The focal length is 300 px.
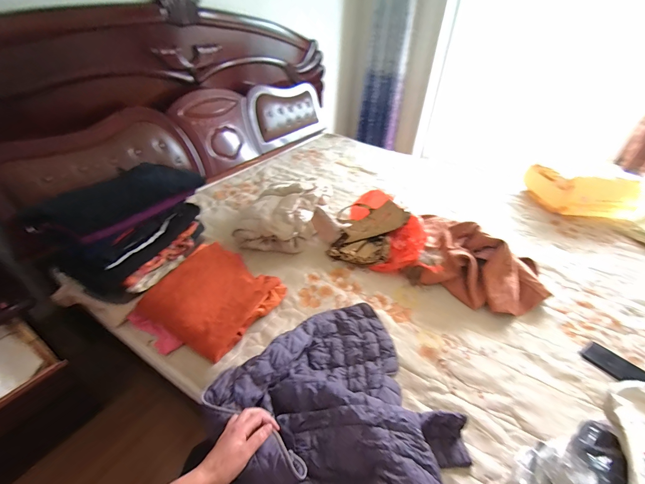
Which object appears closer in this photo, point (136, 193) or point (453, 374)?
point (453, 374)

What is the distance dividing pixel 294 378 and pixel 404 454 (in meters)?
0.245

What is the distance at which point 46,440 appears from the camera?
1.035m

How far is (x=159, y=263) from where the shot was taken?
878 millimetres

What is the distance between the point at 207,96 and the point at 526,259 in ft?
5.544

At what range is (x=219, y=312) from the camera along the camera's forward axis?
800 mm

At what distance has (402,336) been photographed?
0.835 m

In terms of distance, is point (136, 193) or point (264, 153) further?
point (264, 153)

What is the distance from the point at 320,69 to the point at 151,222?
223.4 centimetres

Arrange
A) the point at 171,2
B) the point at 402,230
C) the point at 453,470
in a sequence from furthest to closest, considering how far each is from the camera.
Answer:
1. the point at 171,2
2. the point at 402,230
3. the point at 453,470

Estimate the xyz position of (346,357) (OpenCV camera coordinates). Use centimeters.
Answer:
(6.1, 29.9, 77.6)

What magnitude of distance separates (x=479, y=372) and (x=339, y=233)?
627 millimetres

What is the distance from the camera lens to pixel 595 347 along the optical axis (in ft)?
2.742

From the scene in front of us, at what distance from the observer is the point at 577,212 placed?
1408 mm

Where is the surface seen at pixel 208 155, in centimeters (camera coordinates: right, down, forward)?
(-59.0, -44.8, 155.2)

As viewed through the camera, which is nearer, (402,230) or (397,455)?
(397,455)

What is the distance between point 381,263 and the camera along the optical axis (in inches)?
41.90

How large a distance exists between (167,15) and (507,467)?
1962mm

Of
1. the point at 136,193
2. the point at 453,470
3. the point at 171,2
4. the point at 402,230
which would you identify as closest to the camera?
the point at 453,470

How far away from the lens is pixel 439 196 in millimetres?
1659

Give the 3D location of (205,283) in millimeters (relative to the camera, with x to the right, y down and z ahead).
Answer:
(-335, 119, 859)

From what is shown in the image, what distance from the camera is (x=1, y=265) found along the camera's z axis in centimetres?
83.1

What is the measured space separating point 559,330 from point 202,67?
1.910m
